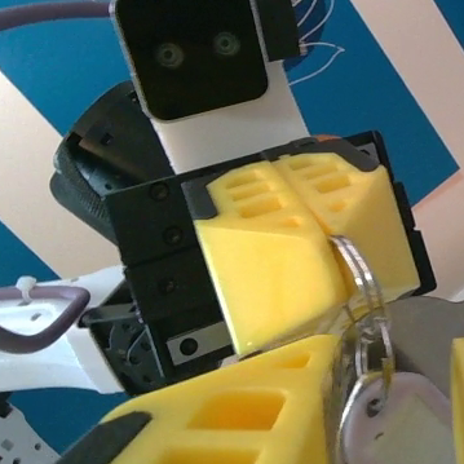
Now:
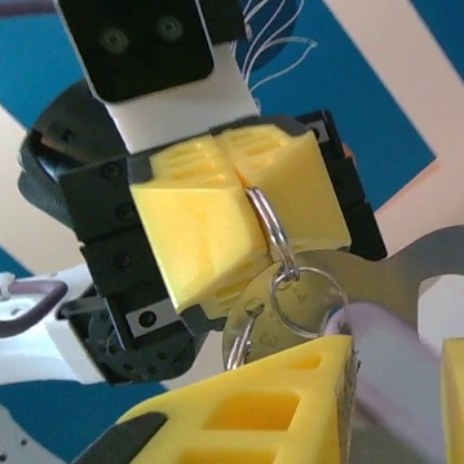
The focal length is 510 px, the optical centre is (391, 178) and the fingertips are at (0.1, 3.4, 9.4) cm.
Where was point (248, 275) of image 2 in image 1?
[317, 324]
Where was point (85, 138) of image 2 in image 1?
[124, 142]
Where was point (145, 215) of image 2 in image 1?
[211, 255]
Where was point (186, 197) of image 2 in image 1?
[261, 241]
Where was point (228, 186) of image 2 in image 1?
[308, 232]
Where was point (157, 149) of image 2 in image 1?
[208, 172]
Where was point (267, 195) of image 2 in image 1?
[358, 248]
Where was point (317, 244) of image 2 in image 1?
[393, 292]
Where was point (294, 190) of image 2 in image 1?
[372, 235]
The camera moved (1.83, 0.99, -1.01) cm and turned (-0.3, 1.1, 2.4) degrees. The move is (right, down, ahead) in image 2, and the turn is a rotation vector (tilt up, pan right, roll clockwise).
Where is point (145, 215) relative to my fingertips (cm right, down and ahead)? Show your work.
In image 1: (211, 255)
Lens distortion: small
With the camera's turn undone = (211, 255) rotated by (0.3, -1.1, -2.4) degrees = (203, 261)
Shift in x = 203 - 145 = 58 px
Pixels from centre = 203 - 391 = -188 px
Depth = (focal length · move right - pixels from centre · move ahead) / shift = (510 · 1.83 - (-188) · (-1.01)) / 58 = (933.3 - 189.88) / 58 = 743.42 / 58 = 12.8 cm
Right of the camera = (x - centre x) · depth / focal length = (145 - 391) · 12.8 / 510 = -6.2 cm
Down from the camera = (y - centre y) · depth / focal length = (215 - 178) · 12.8 / 510 = 0.9 cm
Offset = (right, down, depth) - fingertips = (-6.2, 0.9, 12.8) - (0.1, 3.4, 9.4) = (-6.3, -2.5, 3.4) cm
Is that point where the fingertips would close? no
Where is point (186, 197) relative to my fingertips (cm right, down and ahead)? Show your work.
In image 1: (261, 241)
Lens distortion: small
With the camera's turn undone = (261, 241) rotated by (0.3, -1.1, -2.4) degrees = (253, 244)
Shift in x = 253 - 186 = 67 px
Pixels from centre = 253 - 391 = -138 px
Depth = (focal length · move right - pixels from centre · move ahead) / shift = (510 · 1.83 - (-138) · (-1.01)) / 67 = (933.3 - 139.38) / 67 = 793.92 / 67 = 11.8 cm
Right of the camera = (x - centre x) · depth / focal length = (186 - 391) · 11.8 / 510 = -4.7 cm
Down from the camera = (y - centre y) · depth / focal length = (197 - 178) · 11.8 / 510 = 0.4 cm
Offset = (right, down, depth) - fingertips = (-4.7, 0.4, 11.8) - (0.1, 3.4, 9.4) = (-4.8, -3.0, 2.4) cm
Is that point where the fingertips would close? no
